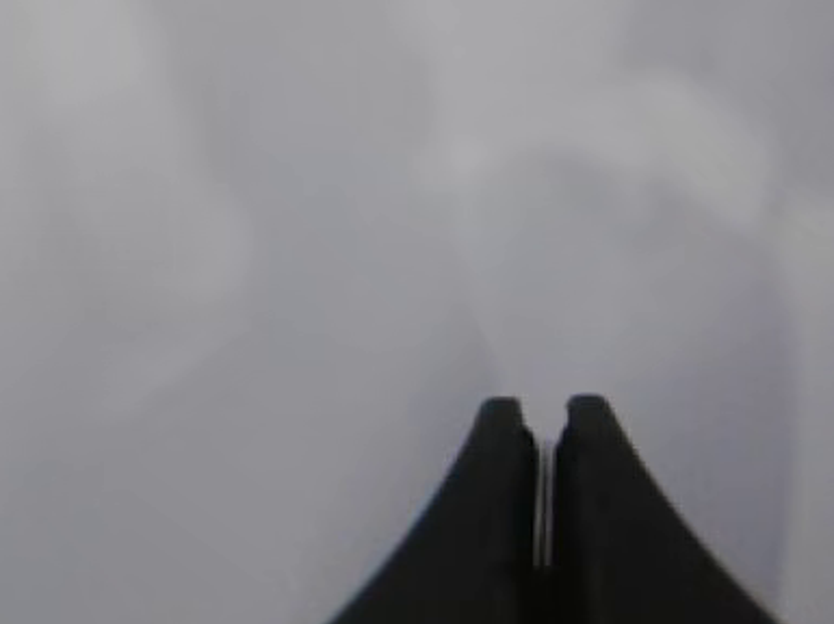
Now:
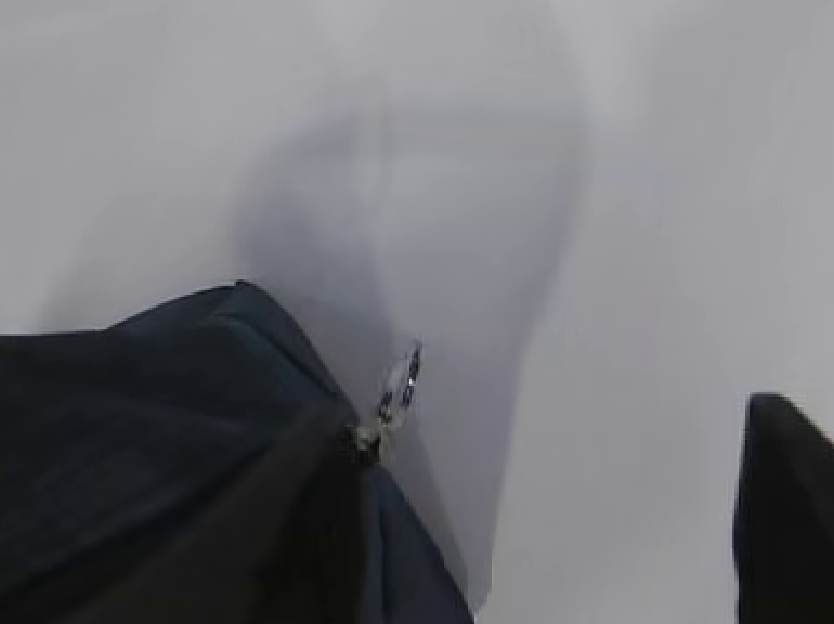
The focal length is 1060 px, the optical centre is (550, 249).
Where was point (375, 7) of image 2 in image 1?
[519, 190]
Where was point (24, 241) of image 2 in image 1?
[170, 556]
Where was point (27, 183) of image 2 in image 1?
[168, 485]
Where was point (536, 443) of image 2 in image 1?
out of view
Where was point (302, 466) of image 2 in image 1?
on the gripper
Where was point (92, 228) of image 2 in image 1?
[240, 525]
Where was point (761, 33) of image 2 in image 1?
out of view
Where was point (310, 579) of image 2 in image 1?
on the gripper
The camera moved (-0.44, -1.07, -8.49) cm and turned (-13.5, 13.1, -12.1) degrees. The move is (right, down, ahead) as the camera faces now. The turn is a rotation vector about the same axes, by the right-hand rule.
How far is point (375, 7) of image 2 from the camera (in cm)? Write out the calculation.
In image 1: (519, 190)
Lens distortion: small
With the camera's turn undone = (519, 190) rotated by (13.5, -13.1, 12.1) degrees = (306, -107)
Parallax in y = -107 - 7 = -114 px
Pixels from centre = -107 - 249 = -356 px
Depth = (focal length * move down - pixels from centre * move ahead) / parallax = (1060 * (-1.07) - (-356) * (-8.49)) / (-114) = (-1134.2 - 3022.44) / (-114) = -4156.64 / (-114) = 36.5 cm
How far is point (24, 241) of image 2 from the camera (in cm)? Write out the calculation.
In image 1: (170, 556)
Lens distortion: small
With the camera's turn undone = (170, 556) rotated by (13.5, -13.1, 12.1) degrees = (-151, 200)
Parallax in x = -151 - 24 = -175 px
Pixels from centre = -151 - 550 = -701 px
Depth = (focal length * move right - pixels from centre * move ahead) / parallax = (1060 * (-0.44) - (-701) * (-8.49)) / (-175) = (-466.4 - 5951.49) / (-175) = -6417.89 / (-175) = 36.7 cm
